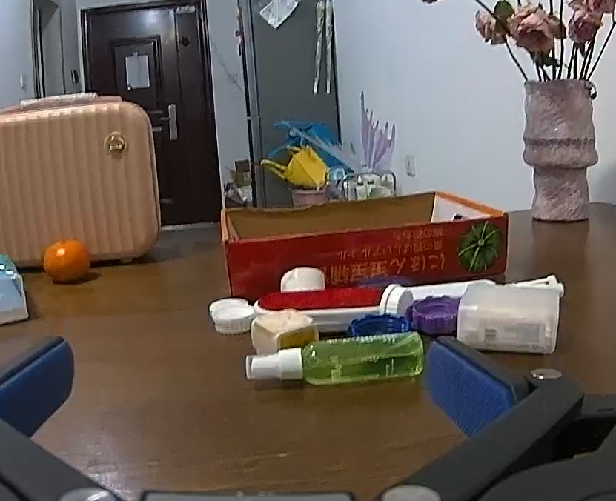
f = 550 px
- By how much does the camera's distance to the surface at (204,173) exceed its distance to the surface at (339,297), in metres?
- 4.531 m
- quick q: the surface at (508,256) farther from cam than the surface at (396,64)? Reply YES or NO.
- NO
- Work out how far the surface at (587,20) is from the surface at (204,173). Measure in metres.
- 4.555 m
- camera to the surface at (355,304) longer than camera to the surface at (120,67)? Reply YES or NO.
- NO
- How far off is the surface at (587,20) from whoever took this picture, in metres?
- 0.720 m
